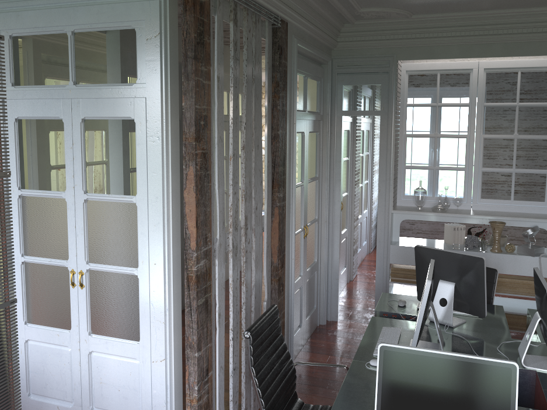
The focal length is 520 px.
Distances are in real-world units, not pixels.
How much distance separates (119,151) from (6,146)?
0.84 metres

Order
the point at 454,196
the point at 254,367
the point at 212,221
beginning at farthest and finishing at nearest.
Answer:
the point at 454,196 → the point at 212,221 → the point at 254,367

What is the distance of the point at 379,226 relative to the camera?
17.0 ft

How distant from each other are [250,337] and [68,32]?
6.65ft

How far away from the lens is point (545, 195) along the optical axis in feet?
16.2

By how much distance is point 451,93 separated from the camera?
16.7ft

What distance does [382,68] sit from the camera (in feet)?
16.1

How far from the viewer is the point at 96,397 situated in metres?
3.30

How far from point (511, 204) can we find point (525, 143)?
23.9 inches

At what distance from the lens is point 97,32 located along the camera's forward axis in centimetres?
293

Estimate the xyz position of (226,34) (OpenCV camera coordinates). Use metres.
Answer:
(-0.50, -1.81, 5.42)

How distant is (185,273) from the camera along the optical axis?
8.62ft

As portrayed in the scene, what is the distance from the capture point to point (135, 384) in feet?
10.5

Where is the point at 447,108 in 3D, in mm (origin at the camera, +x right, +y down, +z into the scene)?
(1742, -965, 5136)

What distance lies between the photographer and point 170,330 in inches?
120

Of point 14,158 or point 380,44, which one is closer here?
point 14,158

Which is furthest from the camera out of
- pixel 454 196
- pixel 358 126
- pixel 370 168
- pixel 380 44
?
pixel 370 168

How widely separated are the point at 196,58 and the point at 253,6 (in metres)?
0.82

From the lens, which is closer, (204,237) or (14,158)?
(204,237)

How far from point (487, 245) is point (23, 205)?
4186mm

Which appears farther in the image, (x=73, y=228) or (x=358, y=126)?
(x=358, y=126)

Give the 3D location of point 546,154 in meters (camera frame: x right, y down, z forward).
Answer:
(2.60, -0.48, 4.91)

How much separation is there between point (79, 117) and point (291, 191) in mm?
1681
